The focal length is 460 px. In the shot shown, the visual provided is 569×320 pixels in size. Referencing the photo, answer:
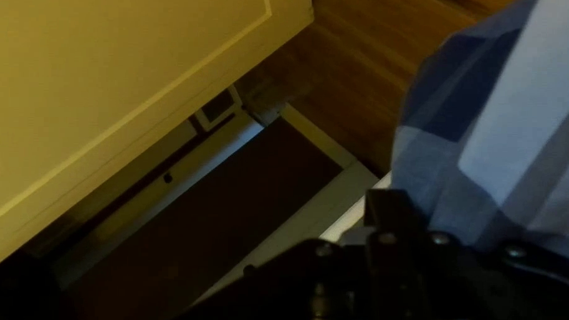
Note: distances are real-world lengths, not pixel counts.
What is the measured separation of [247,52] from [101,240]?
245.7 centimetres

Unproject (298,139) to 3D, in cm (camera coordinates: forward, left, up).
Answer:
(327.1, -10.0, 14.8)

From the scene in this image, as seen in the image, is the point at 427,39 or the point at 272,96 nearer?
the point at 427,39

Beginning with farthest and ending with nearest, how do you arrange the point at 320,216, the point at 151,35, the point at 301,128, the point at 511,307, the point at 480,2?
the point at 301,128
the point at 320,216
the point at 151,35
the point at 480,2
the point at 511,307

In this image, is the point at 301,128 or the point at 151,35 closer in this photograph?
the point at 151,35

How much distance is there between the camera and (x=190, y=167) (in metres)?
3.937

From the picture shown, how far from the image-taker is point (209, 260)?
10.120 feet

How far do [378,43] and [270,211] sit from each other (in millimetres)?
1588

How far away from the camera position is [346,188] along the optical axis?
288.8 centimetres

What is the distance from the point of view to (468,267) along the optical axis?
0.353ft

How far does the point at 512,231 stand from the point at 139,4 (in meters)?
1.441

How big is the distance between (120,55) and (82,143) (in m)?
0.365

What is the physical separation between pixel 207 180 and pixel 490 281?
3.377 meters

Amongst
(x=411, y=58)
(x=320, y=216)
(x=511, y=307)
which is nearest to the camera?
(x=511, y=307)

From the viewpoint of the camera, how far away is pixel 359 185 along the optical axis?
285.8 cm

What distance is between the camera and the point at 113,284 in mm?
3257

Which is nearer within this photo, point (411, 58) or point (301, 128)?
point (411, 58)

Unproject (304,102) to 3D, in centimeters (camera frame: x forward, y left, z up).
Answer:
(292.8, -12.9, 36.7)

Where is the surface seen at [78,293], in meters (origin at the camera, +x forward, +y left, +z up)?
(3.329, 1.480, -0.967)

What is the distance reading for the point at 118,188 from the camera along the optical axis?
3840mm

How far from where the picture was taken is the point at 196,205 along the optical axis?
334.4cm

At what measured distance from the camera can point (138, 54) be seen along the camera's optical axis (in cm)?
152.5

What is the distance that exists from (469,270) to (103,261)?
11.931ft
